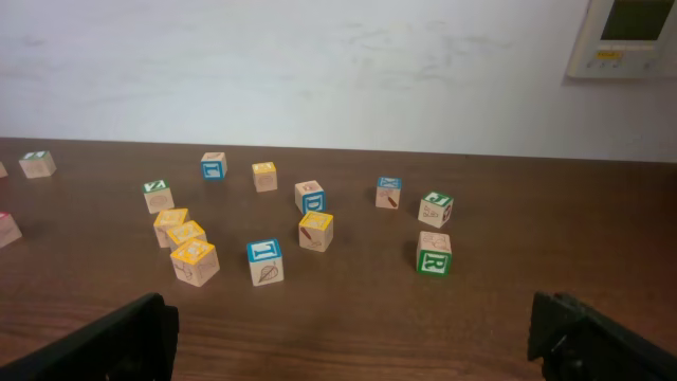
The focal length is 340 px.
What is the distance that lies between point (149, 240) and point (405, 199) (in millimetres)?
325

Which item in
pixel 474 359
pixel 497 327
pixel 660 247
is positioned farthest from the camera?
pixel 660 247

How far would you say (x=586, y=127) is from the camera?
1.922 feet

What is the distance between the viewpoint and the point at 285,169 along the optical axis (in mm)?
551

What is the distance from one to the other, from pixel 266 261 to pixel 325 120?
1.135ft

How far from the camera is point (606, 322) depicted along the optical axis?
7.0cm

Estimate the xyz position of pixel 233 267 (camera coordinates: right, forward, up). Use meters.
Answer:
(-0.106, 0.355, -0.081)

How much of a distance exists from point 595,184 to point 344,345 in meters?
0.483

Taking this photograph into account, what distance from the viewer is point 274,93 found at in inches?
23.24

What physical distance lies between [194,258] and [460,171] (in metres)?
0.421

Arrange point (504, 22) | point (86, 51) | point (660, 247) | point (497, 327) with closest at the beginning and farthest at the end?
point (497, 327) → point (660, 247) → point (504, 22) → point (86, 51)

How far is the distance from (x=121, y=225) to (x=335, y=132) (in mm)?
363

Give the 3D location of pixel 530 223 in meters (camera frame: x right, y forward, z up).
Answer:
(0.246, 0.430, -0.043)

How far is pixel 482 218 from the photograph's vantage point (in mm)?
440

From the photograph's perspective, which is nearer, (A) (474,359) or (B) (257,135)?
(A) (474,359)

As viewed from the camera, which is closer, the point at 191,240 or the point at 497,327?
the point at 497,327

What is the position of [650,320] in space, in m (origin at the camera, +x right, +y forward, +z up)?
(0.280, 0.303, -0.116)

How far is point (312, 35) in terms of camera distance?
54.1 cm

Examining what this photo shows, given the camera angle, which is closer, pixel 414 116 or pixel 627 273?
pixel 627 273

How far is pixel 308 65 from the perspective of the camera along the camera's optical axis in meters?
0.563

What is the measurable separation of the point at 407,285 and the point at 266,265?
139 mm

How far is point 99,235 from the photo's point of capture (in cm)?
39.9

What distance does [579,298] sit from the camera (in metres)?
0.323
